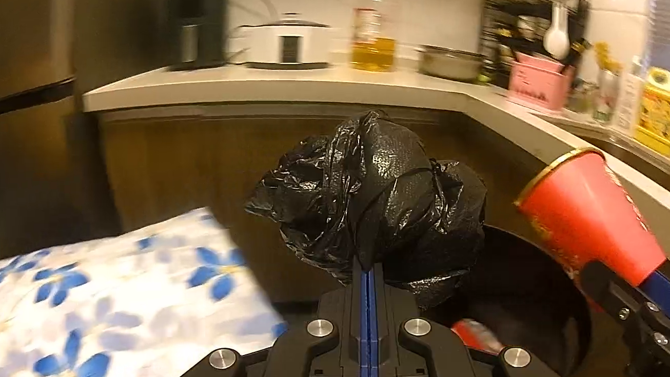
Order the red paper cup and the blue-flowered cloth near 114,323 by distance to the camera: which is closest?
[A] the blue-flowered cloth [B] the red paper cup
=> [B] the red paper cup
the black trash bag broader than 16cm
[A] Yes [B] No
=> [B] No
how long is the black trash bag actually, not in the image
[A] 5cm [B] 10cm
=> [B] 10cm
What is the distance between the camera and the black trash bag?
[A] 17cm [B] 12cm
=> [B] 12cm
